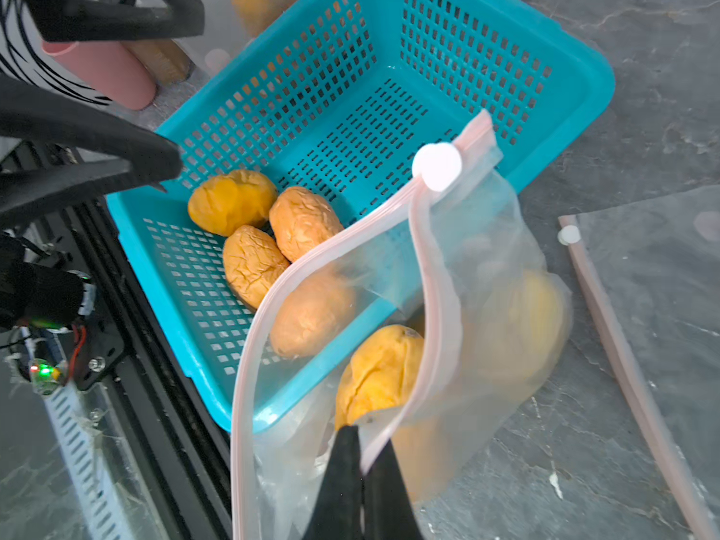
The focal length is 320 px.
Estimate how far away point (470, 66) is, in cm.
29.6
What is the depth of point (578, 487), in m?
0.242
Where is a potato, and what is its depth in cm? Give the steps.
Position in the image: (304, 218)
Opposite edges: (275, 234), (327, 201)
Apparent size = √((327 - 275)² + (234 - 201)²) = 62 px
Real size ≈ 5.7 cm
Distance = focal length · real size / apparent size = 320 · 5.7 / 62 = 29.4 cm
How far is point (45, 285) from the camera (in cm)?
34.1
